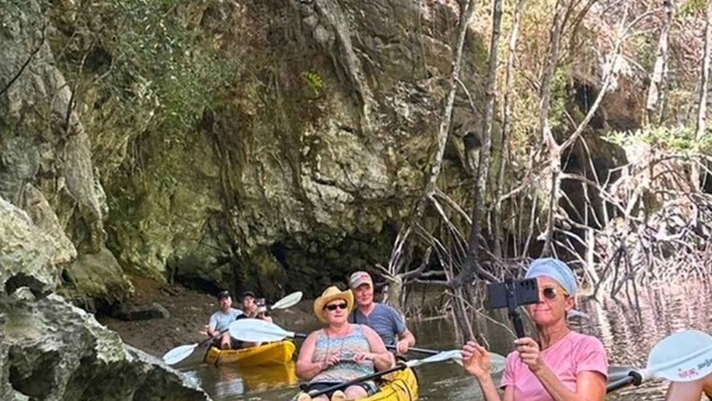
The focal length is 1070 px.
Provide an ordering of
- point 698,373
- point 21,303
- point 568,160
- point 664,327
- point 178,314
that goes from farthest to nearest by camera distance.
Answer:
point 568,160, point 178,314, point 664,327, point 21,303, point 698,373

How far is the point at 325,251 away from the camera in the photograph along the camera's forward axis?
17.5 metres

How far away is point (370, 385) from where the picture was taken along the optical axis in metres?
7.19

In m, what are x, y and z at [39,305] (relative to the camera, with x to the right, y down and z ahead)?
(-1.69, 0.56, 5.72)

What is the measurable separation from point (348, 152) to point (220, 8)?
3013 millimetres

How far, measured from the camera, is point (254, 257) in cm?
1712

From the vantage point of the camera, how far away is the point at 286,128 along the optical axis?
16.0 m

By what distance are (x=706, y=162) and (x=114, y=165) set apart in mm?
9402

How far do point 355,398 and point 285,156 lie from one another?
31.5ft

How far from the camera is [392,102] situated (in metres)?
16.4

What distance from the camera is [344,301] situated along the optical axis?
22.9ft

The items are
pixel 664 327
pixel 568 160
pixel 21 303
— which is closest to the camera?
pixel 21 303

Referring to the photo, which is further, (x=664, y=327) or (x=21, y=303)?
(x=664, y=327)

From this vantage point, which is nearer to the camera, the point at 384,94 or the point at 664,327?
the point at 664,327

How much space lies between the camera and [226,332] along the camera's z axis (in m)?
12.4

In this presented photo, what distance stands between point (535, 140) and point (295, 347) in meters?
6.23

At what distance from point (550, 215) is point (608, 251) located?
39.0 inches

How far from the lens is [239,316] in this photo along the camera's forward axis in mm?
12740

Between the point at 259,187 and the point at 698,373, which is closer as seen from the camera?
the point at 698,373

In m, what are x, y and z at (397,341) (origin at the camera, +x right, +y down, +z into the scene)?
(0.32, 1.07, 8.17)

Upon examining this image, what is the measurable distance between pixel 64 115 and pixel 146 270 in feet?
16.7

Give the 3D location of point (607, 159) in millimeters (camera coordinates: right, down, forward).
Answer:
(4794, -790, 20246)

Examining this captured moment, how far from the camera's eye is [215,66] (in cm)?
1344
